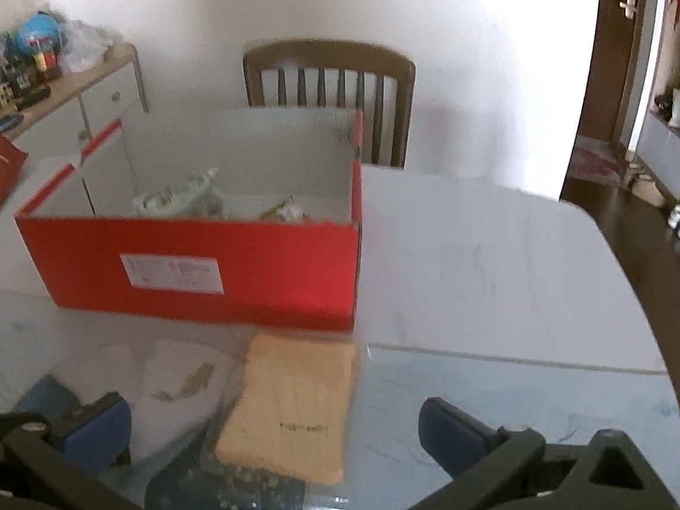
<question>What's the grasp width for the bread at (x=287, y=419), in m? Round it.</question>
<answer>My estimate is 0.07 metres.</answer>
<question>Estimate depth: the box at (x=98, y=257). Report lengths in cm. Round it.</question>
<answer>Roughly 33 centimetres from the viewpoint.</answer>
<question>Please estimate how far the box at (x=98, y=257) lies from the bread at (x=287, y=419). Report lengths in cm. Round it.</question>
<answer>My estimate is 19 centimetres.</answer>
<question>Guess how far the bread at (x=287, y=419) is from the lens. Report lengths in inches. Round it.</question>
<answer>Depth: 11 inches.</answer>
